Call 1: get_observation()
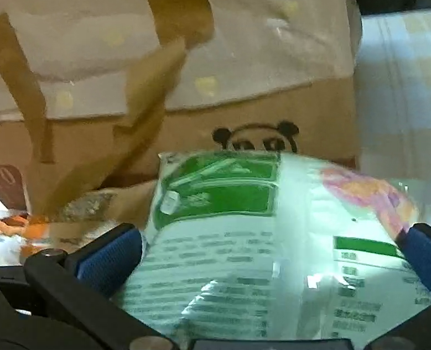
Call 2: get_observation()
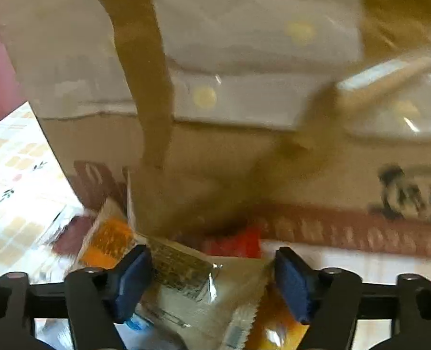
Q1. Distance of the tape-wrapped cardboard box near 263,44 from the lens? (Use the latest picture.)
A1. approximately 129 mm

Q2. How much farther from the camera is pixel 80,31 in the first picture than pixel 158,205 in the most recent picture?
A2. 28 mm

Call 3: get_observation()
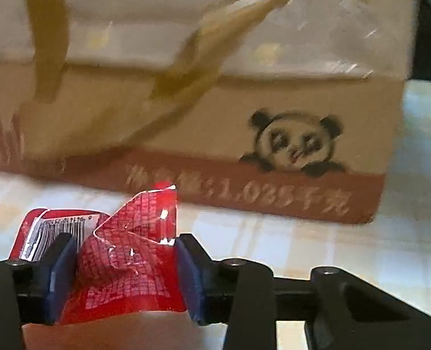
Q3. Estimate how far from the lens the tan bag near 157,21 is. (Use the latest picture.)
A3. approximately 185 mm

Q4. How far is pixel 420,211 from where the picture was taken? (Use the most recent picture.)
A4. approximately 235 mm

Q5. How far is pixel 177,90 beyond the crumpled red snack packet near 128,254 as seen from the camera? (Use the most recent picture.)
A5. approximately 63 mm

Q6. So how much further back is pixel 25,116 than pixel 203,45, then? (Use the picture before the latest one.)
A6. approximately 343 mm

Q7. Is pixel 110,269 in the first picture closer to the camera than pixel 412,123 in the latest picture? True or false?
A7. true

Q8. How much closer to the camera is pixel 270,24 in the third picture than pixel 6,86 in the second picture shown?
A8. 360 mm

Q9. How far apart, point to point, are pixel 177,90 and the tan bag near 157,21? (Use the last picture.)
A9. approximately 35 mm

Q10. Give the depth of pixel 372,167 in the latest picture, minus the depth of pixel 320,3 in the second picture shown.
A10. 96 mm

